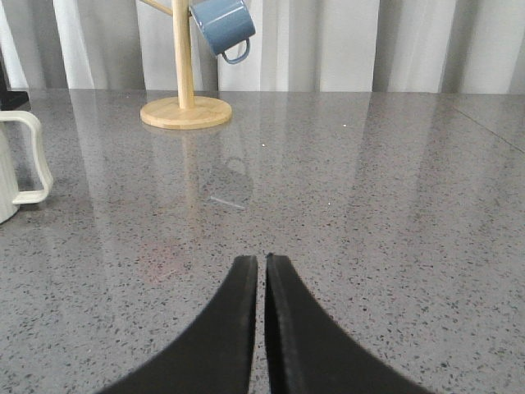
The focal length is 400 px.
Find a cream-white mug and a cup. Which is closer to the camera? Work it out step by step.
Cream-white mug: pixel (11, 197), depth: about 33.3 cm
Cup: pixel (225, 22), depth: about 53.6 cm
Depths: 33.3 < 53.6
Answer: cream-white mug
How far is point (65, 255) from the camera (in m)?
0.292
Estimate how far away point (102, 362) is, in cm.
21.1
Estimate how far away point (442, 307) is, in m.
0.253
